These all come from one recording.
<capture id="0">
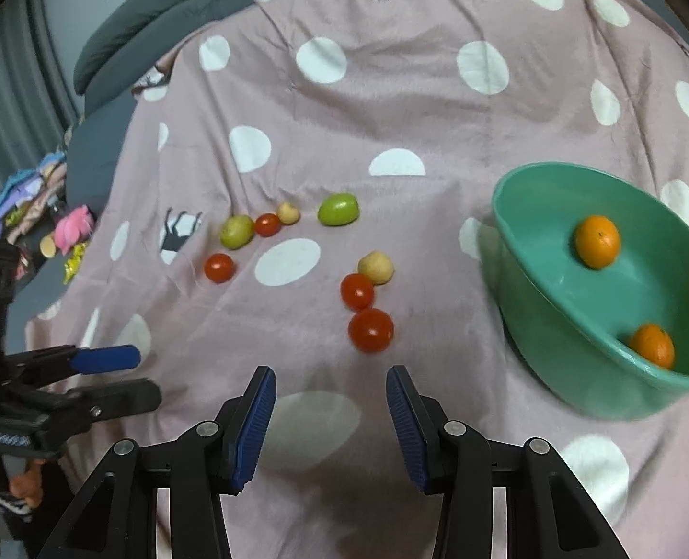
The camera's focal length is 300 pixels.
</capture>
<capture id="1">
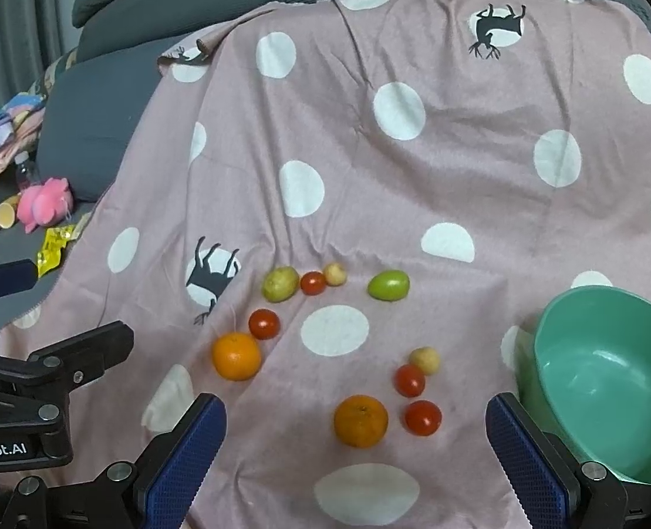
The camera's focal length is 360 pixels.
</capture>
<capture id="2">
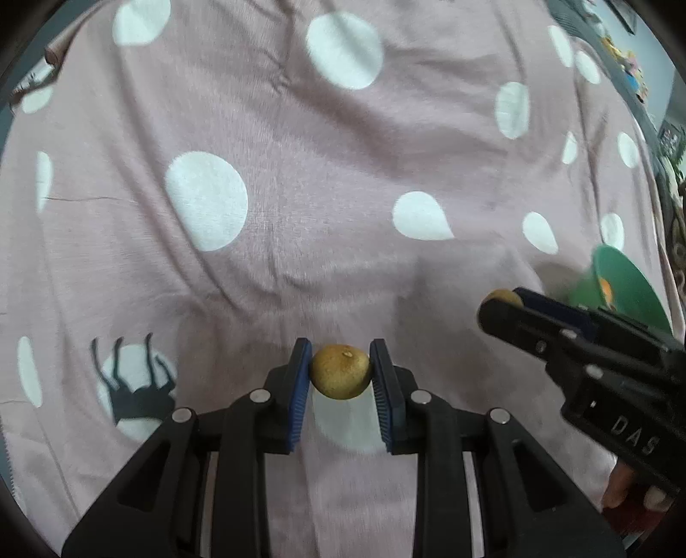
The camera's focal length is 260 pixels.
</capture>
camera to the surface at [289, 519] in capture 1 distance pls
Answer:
18.9 cm.
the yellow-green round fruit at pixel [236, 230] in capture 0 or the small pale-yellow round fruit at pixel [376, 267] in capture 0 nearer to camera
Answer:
The small pale-yellow round fruit is nearer the lens.
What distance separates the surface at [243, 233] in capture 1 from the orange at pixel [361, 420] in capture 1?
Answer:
26.8 cm
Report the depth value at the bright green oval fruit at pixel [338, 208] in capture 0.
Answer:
29.8 cm from the camera.
